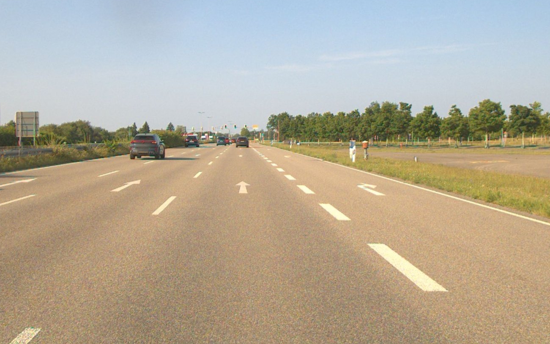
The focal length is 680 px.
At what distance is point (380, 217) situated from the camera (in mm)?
13273

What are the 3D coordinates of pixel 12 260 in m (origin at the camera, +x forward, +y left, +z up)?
(8.17, 3.15, -1.02)

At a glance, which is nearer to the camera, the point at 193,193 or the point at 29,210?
the point at 29,210

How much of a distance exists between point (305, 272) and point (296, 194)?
1048cm

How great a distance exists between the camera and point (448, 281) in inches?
296

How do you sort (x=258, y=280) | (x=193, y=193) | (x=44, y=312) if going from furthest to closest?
(x=193, y=193)
(x=258, y=280)
(x=44, y=312)

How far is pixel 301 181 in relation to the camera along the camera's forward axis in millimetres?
23641

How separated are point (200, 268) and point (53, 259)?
1.98m

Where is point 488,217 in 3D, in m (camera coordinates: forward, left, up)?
(13.58, -4.19, -0.85)

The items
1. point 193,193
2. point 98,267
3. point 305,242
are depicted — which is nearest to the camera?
point 98,267

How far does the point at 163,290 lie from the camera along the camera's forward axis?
6800 millimetres

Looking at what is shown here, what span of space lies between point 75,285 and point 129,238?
10.1 ft

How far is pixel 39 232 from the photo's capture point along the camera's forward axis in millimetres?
10643

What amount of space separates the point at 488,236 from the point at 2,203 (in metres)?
10.1

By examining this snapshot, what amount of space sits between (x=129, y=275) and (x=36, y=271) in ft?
3.45

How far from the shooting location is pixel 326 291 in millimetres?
6889

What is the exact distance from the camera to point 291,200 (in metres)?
16.7

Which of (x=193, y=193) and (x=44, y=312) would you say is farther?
(x=193, y=193)

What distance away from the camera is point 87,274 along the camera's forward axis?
753cm

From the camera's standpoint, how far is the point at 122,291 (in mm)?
6751

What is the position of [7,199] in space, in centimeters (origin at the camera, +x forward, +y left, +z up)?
(1588, 626, -60)

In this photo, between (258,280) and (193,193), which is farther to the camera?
(193,193)

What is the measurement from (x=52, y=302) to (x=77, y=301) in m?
0.24
